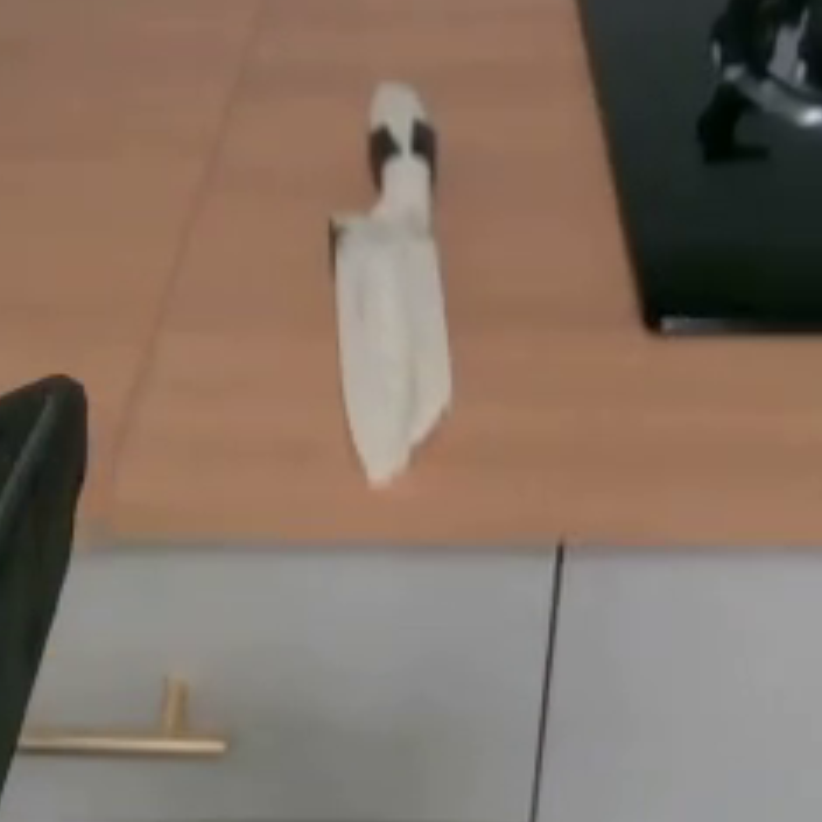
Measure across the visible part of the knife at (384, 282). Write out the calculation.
Physical size ≈ 4.2 cm
Endpoints: (333, 286), (437, 279)
Apparent size = √((437 - 333)² + (286 - 279)²) = 104 px
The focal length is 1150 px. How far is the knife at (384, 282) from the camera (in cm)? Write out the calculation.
Depth = focal length · physical size / apparent size = 1150 · 4.2 / 104 = 46.4 cm
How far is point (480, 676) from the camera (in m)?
0.462
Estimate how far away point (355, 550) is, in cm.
39.9
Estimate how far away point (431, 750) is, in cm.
51.0
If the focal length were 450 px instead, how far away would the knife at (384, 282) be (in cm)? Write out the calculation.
Depth = focal length · physical size / apparent size = 450 · 4.2 / 104 = 18.2 cm
